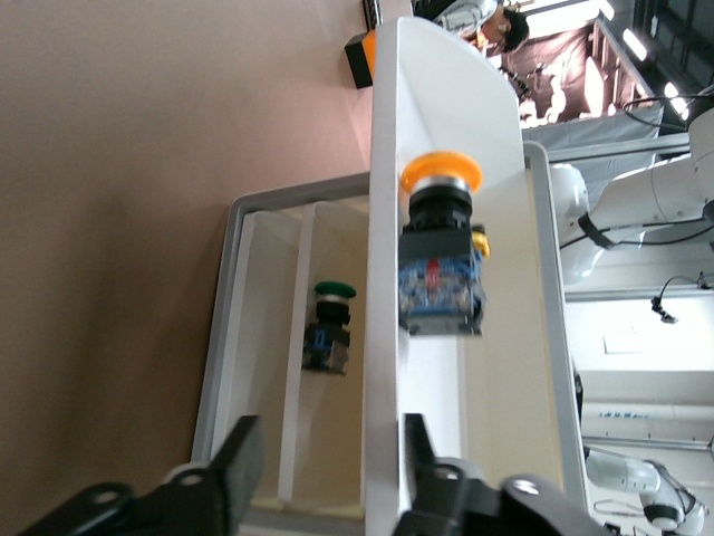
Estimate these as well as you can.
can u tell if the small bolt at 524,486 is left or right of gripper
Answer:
right
